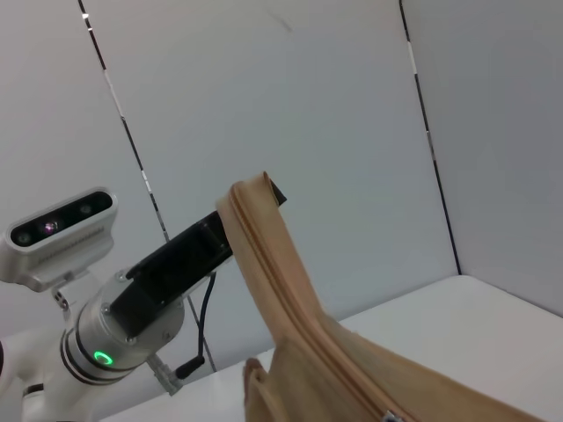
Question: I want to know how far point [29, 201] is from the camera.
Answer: 66.0 centimetres

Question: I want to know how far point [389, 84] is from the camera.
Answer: 73.9 centimetres

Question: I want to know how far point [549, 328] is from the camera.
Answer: 61.0 centimetres

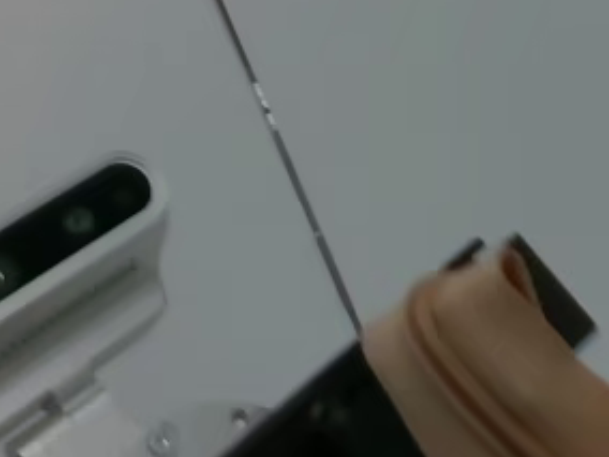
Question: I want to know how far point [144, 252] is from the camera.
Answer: 35.7 centimetres

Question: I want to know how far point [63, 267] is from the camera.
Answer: 33.7 centimetres

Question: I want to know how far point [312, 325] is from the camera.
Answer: 69.2 centimetres

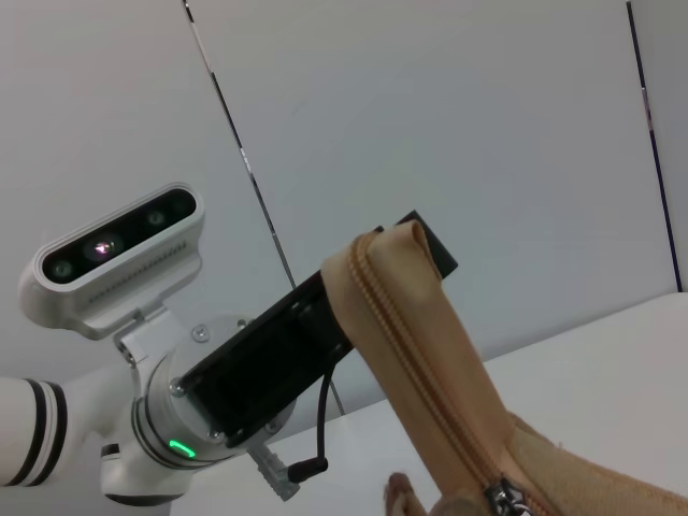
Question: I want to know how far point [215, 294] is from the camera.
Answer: 65.7 centimetres

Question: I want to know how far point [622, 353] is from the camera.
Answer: 63.0 centimetres

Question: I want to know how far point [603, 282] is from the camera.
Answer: 70.1 centimetres

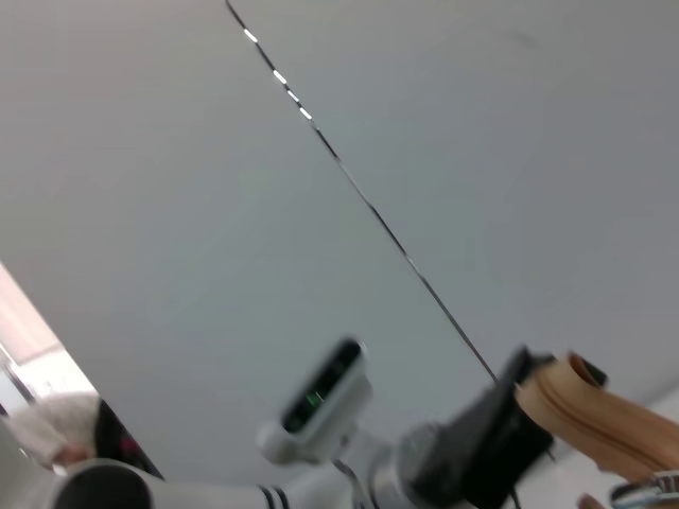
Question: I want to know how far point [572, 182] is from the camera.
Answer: 68.5 centimetres

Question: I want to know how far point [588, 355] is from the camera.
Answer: 71.5 centimetres

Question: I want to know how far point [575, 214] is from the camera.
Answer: 69.0 centimetres

